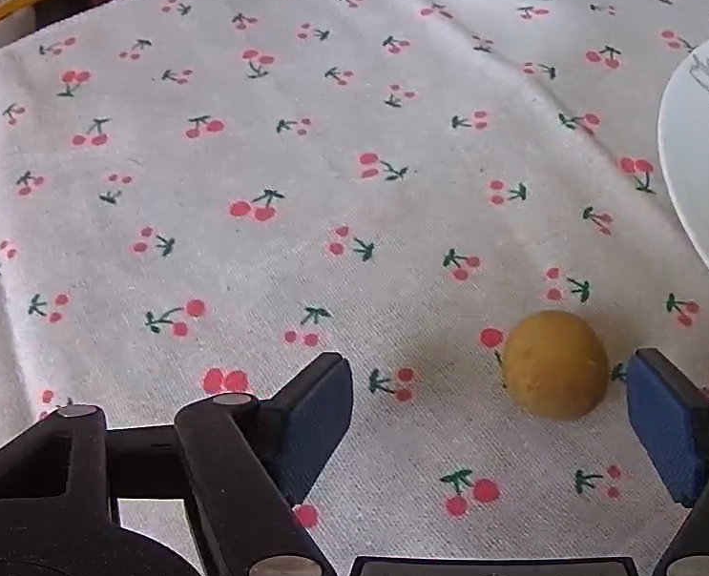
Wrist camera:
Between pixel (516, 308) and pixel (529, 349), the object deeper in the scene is pixel (516, 308).
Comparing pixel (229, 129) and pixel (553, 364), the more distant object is pixel (229, 129).
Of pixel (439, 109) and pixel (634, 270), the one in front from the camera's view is pixel (634, 270).
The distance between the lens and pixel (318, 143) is 0.243 meters.
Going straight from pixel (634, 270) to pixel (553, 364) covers 0.059 meters.
